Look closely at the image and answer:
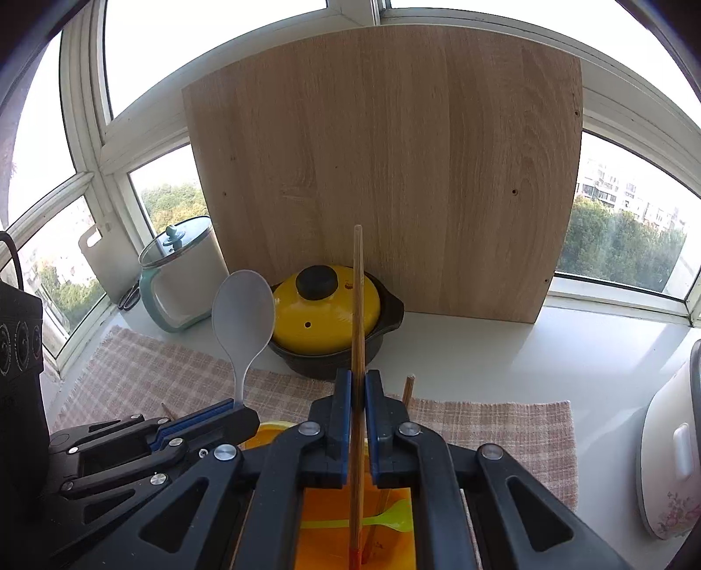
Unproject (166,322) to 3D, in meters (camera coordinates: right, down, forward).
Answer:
(-0.325, 0.030, 0.391)

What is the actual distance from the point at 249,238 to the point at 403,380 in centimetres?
32.2

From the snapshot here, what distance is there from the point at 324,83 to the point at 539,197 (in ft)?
0.963

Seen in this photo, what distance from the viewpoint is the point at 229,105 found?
270 millimetres

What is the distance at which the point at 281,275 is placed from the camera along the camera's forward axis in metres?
0.447

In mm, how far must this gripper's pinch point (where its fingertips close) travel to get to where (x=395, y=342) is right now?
263

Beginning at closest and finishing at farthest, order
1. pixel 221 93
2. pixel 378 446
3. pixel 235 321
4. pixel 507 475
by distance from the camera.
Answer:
pixel 507 475, pixel 378 446, pixel 235 321, pixel 221 93

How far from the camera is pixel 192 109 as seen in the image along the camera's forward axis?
0.277 m

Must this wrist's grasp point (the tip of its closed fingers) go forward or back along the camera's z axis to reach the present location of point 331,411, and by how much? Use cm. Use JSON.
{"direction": "back", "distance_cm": 3.7}

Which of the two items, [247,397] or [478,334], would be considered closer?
[247,397]

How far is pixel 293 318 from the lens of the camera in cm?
30.8

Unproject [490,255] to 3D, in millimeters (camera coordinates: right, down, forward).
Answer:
(188, -67, 327)

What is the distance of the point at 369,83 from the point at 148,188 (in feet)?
2.057

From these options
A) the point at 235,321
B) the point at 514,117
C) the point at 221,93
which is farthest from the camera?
the point at 221,93

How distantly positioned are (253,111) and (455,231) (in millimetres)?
315

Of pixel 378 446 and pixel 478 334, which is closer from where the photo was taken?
pixel 378 446

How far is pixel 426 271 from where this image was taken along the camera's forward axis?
1.225ft

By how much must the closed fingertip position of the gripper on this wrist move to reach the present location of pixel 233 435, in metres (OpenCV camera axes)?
(-0.061, 0.029, -0.015)

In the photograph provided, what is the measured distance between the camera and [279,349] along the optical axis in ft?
0.984

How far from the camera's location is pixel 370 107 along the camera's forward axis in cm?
24.9

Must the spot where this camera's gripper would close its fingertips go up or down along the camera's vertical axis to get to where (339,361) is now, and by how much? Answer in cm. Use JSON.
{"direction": "down", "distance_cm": 2.5}

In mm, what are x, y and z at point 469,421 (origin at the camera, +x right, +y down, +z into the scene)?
(139, 138, 278)

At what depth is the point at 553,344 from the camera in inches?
13.24

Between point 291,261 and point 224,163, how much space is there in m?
0.194

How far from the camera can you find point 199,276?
0.418 m

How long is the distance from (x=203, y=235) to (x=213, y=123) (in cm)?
19.1

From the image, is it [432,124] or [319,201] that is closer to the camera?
[432,124]
